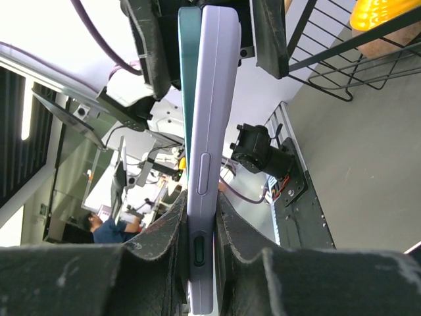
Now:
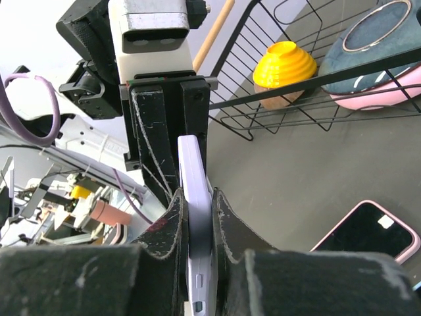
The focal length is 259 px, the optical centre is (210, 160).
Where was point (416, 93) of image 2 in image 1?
out of view
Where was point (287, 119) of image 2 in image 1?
[400, 68]
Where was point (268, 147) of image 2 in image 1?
[371, 107]
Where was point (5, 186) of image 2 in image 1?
[121, 161]
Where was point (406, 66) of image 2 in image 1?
out of view
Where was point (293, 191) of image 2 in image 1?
[404, 161]
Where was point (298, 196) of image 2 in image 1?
[411, 168]
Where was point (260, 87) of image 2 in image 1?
[359, 31]
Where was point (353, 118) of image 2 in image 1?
out of view
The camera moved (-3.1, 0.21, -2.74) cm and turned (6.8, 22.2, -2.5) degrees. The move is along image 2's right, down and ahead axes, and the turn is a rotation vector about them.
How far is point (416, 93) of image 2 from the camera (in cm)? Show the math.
In image 1: out of view, so can't triangulate
Estimated depth ≈ 31.5 cm
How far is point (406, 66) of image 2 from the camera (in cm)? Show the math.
In image 1: out of view, so can't triangulate
Estimated depth ≈ 31.1 cm
